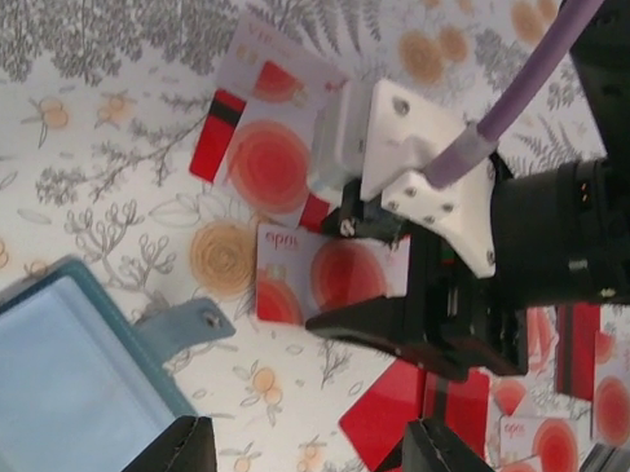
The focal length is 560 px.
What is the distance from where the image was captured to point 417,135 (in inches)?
7.91

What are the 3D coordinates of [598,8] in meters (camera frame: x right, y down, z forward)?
(0.077, -0.062, 0.153)

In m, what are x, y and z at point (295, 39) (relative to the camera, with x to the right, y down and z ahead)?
(-0.012, -0.120, 0.342)

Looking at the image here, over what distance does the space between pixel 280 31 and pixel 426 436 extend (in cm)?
29.8

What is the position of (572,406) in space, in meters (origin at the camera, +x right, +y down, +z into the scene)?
(0.191, 0.127, 0.417)

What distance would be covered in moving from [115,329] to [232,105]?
0.444 ft

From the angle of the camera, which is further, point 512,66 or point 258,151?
point 512,66

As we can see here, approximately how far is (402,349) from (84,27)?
0.701ft

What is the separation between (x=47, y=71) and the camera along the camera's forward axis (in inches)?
10.11

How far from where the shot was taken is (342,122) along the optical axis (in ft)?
0.653

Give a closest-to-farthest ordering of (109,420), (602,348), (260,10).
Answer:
(109,420) < (260,10) < (602,348)

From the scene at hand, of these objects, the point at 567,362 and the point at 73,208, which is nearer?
the point at 73,208

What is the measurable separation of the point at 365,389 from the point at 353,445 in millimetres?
31

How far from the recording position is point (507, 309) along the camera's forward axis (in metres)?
0.240

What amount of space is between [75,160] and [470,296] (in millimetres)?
184

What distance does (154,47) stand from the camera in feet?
0.947

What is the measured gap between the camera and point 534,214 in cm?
21.7

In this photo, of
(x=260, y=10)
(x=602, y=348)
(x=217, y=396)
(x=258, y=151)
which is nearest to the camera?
(x=217, y=396)

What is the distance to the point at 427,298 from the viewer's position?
0.734 ft

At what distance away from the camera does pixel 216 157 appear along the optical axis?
0.969ft

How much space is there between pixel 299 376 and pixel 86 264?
0.124 meters

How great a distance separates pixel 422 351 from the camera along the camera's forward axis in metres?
0.228

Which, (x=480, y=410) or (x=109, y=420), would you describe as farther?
(x=480, y=410)
